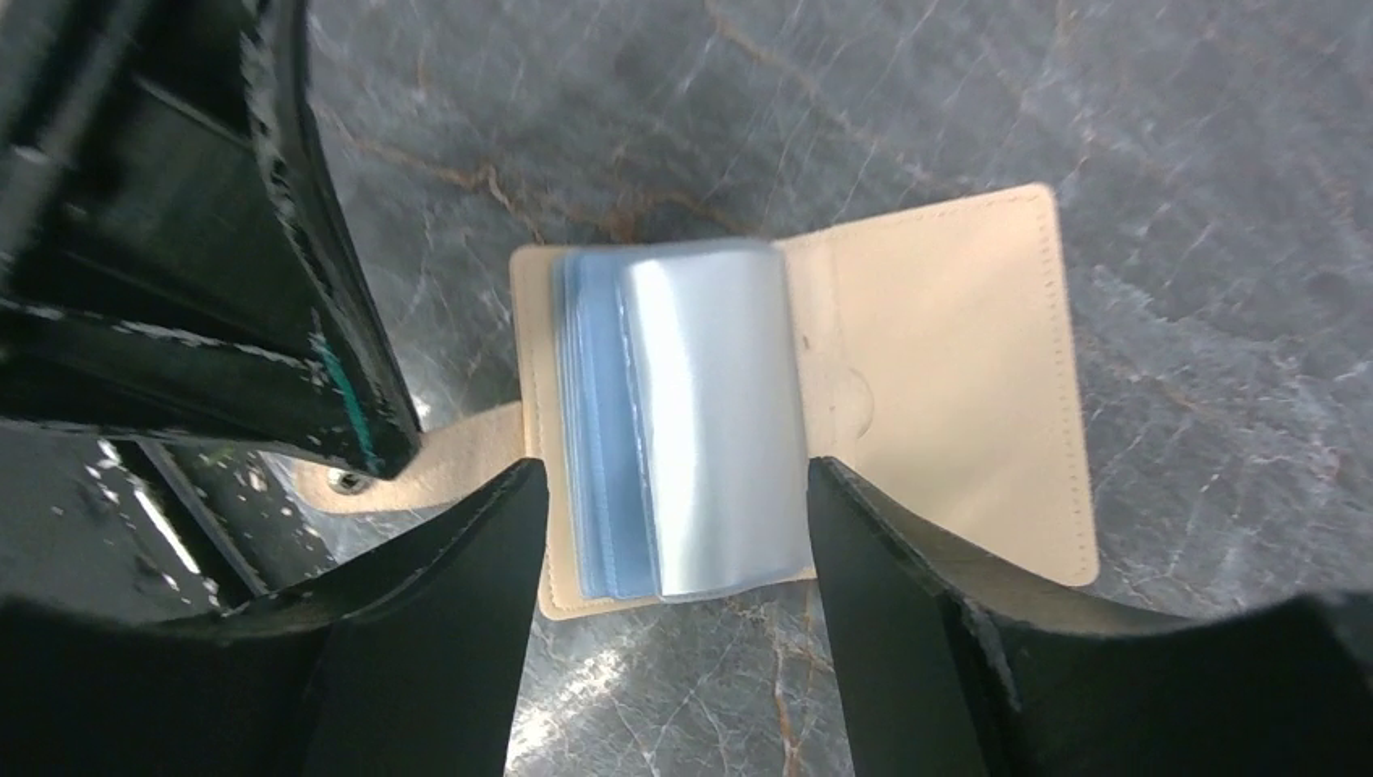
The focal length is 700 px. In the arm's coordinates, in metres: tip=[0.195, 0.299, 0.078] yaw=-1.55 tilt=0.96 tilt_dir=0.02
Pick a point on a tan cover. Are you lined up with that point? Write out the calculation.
Tan cover: at (926, 284)
Spot straight below the gripper: (679, 465)
Offset right in the image ≈ 0.077 m
Offset up in the image ≈ 0.054 m
Image right, in the arm's axes = (cos(yaw), sin(yaw)) = (cos(-1.55), sin(-1.55)) = (0.021, -1.000)
Image up, in the arm's axes = (-sin(yaw), cos(yaw)) = (1.000, 0.021)
Move = offset right × image right + offset up × image up = 0.077 × (0.021, -1.000) + 0.054 × (1.000, 0.021) = (0.056, -0.076) m
Target = tip + move = (0.195, 0.299) + (0.056, -0.076) = (0.251, 0.223) m
Distance to move = √(0.056² + (-0.076)²) = 0.094 m
Lined up (within 0.02 m)? 0.094 ≥ 0.02, so no
